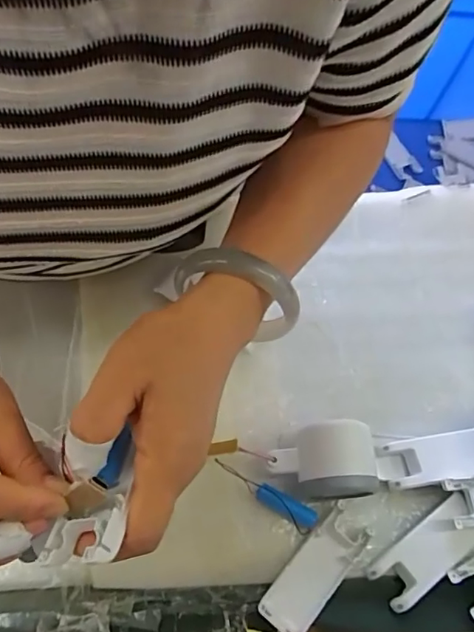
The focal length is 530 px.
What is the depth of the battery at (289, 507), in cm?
41.2
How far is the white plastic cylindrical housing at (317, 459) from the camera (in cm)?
41.0
